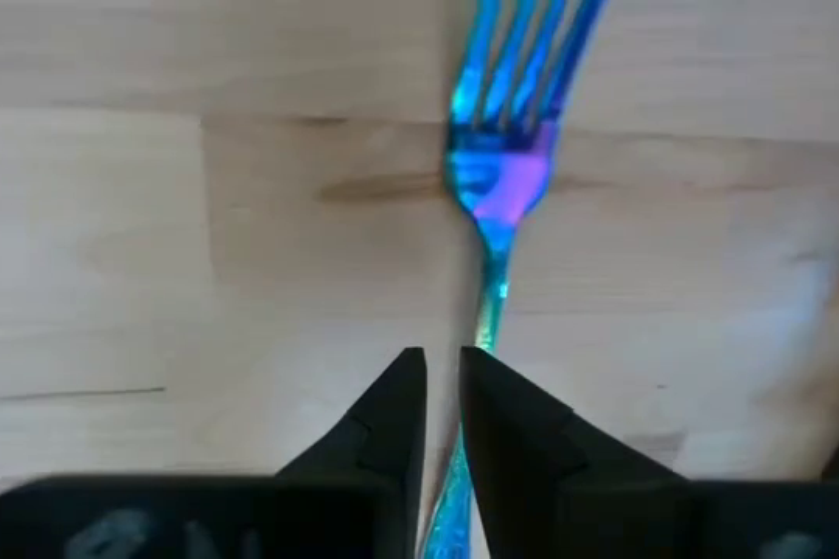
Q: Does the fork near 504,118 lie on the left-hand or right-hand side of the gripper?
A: right
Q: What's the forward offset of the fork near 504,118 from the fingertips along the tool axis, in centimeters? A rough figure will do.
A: 2
